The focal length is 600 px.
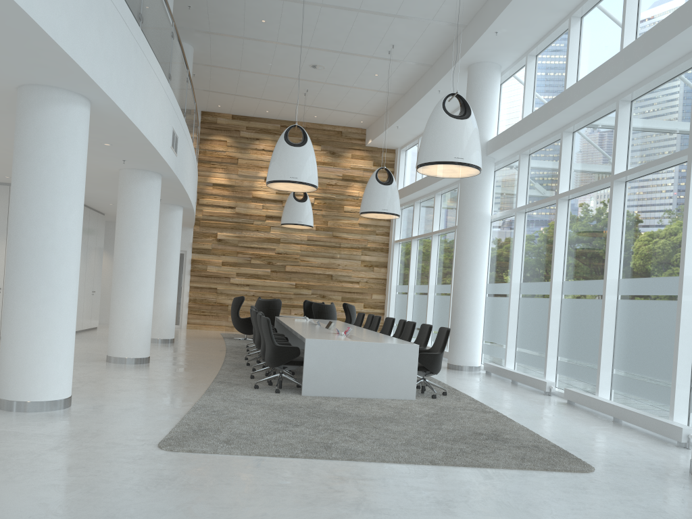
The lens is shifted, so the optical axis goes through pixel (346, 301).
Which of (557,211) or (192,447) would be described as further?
(557,211)

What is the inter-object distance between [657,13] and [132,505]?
8254 mm

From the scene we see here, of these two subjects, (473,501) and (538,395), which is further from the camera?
(538,395)

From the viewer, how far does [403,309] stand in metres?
18.3

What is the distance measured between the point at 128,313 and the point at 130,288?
1.31 feet

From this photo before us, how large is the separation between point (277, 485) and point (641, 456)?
3.60 meters

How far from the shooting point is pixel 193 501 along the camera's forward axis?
11.9 ft

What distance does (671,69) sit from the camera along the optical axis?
7.01 metres

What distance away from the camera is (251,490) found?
3897mm

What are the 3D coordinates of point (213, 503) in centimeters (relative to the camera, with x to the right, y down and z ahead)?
(-79, 122, 361)

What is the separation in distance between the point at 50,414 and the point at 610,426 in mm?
6046

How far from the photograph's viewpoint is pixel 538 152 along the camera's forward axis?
10.9 metres

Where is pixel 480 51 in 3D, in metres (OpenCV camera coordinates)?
(2.57, -4.75, 11.43)

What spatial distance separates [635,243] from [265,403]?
5147 mm

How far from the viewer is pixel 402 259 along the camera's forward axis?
1864 centimetres

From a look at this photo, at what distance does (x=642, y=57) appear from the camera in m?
6.95

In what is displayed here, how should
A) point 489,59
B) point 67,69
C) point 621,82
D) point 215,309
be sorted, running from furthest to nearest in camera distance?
point 215,309, point 489,59, point 621,82, point 67,69

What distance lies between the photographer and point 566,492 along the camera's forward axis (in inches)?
170

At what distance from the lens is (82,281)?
1454 centimetres

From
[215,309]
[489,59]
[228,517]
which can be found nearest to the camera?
[228,517]

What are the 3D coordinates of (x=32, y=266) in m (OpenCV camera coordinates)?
(-2.97, -0.33, 5.67)

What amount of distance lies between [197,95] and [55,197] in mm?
12267

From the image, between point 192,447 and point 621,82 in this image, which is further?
point 621,82
